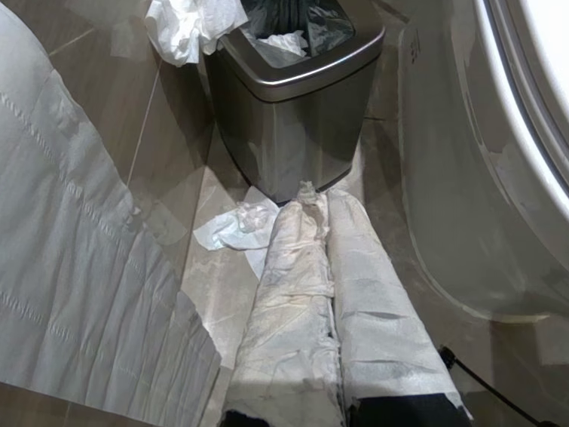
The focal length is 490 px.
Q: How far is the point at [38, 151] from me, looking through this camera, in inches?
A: 6.6 in
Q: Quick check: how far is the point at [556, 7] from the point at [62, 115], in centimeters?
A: 32.2 cm
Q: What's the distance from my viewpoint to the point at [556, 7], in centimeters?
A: 33.3 cm
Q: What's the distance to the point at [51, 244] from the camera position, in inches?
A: 7.2 in
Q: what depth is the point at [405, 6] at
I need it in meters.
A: 0.987 m
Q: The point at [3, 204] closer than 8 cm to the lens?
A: No
